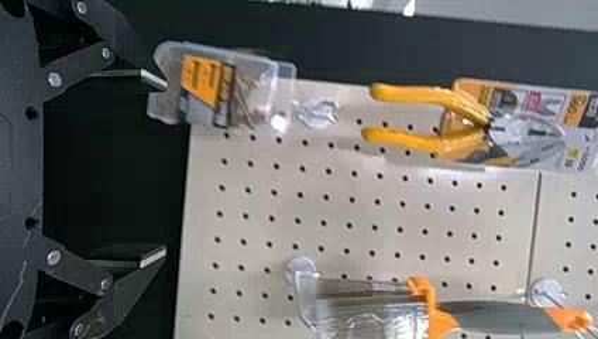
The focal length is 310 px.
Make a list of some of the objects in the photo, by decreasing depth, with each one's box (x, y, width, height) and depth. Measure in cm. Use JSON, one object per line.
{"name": "white pegboard", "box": [530, 174, 68, 142], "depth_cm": 35.1}
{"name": "white pegboard", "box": [176, 82, 361, 257], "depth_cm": 34.5}
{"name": "yellow handled pliers", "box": [361, 83, 203, 72], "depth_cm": 24.9}

